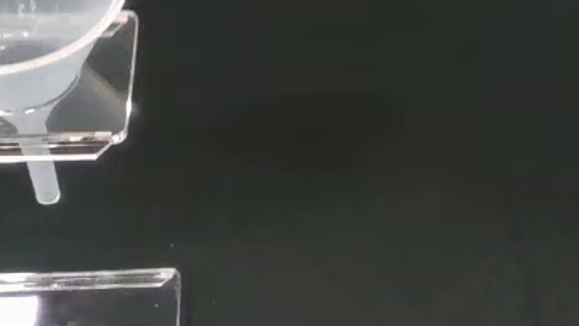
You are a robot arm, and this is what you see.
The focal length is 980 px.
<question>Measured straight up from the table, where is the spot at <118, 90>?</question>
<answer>about 7.3 inches</answer>
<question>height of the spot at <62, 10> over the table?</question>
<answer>about 7.9 inches</answer>
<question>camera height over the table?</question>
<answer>about 16.6 inches</answer>
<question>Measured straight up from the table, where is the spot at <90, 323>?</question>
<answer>about 0.0 inches</answer>
